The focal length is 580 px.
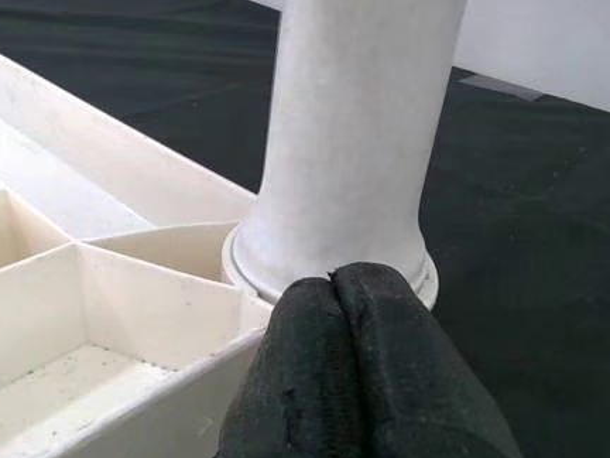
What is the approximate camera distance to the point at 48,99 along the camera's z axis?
276 millimetres

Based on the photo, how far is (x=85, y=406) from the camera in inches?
6.70

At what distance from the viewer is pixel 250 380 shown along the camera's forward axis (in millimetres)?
73

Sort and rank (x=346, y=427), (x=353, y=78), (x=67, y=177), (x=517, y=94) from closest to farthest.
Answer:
1. (x=346, y=427)
2. (x=353, y=78)
3. (x=67, y=177)
4. (x=517, y=94)

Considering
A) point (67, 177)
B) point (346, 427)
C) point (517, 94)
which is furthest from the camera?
point (517, 94)

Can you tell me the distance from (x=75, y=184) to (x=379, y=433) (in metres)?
0.235

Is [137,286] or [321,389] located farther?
[137,286]

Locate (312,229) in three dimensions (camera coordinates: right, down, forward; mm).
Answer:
(2, 0, 159)

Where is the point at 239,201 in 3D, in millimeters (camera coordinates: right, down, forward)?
(-24, -10, 210)

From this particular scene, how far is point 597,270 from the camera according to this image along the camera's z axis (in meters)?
0.276

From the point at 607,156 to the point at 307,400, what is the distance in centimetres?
40.7

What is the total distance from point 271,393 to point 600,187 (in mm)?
351

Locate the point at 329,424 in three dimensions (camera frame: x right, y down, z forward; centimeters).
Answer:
(0.3, 2.1, 6.2)

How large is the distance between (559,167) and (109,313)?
1.007 ft

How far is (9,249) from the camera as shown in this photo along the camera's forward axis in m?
0.204

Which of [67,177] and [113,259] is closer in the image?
[113,259]

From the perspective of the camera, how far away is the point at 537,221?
312 mm

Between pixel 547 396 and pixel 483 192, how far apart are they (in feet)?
0.514

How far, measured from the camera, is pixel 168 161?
0.229 meters

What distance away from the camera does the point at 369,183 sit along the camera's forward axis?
15.2 cm

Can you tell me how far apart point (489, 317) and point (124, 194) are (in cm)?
16.1

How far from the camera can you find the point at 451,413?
2.40 inches

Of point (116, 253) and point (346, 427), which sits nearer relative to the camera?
point (346, 427)
